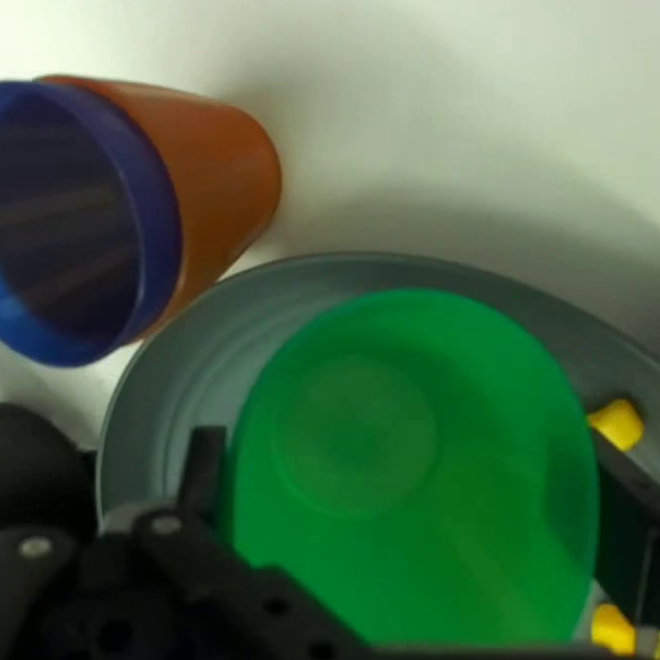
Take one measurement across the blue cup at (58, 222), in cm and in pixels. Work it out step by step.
Physical size ≈ 7.5 cm
Edges: (1, 82), (111, 350)
Apparent size = sqrt((111 - 1)^2 + (350 - 82)^2) = 290 px
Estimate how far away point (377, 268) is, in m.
0.237
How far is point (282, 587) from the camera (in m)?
0.097
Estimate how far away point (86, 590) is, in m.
0.112
